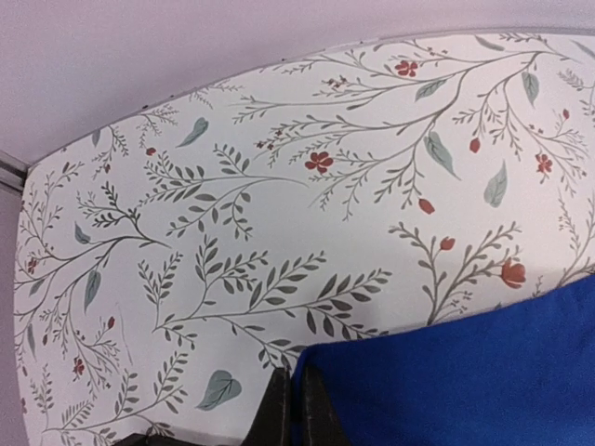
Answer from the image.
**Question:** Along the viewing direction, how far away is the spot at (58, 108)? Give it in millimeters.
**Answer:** about 215mm

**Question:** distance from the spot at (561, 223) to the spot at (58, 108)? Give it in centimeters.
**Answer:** about 38.7cm

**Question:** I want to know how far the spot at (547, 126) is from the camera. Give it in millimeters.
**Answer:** about 158mm

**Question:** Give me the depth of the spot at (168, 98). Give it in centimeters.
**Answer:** about 23.1cm

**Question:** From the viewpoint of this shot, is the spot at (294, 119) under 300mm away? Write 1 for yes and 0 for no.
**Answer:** 1

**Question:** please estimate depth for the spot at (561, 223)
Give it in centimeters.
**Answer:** about 14.0cm

